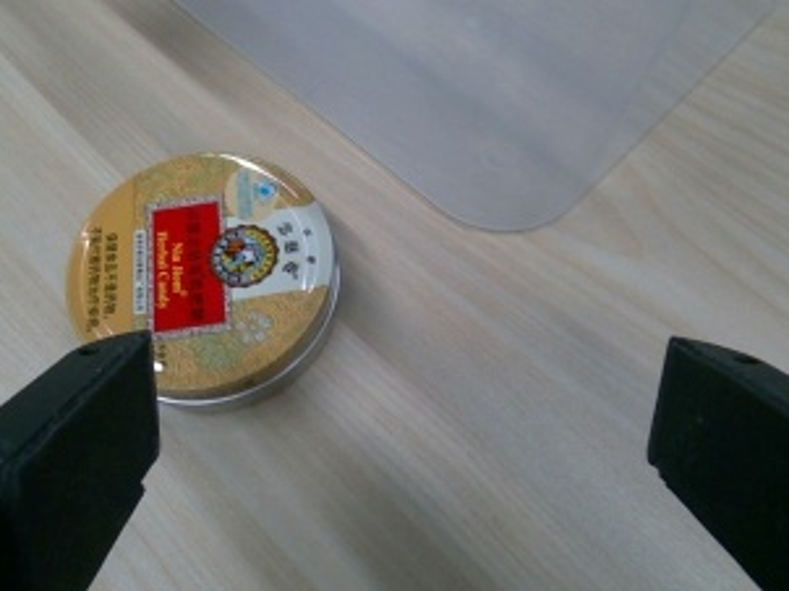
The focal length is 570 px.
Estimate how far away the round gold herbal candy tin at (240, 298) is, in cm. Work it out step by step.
Actual span: about 7.2 cm
Endpoints: (109, 196), (313, 355)
Span in pixels = sqrt((313 - 109)^2 + (355 - 196)^2) = 259 px
Depth = focal length * actual span / span in pixels = 570 * 7.2 / 259 = 15.8 cm
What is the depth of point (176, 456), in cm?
15.0
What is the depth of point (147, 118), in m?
0.196
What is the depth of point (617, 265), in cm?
16.8
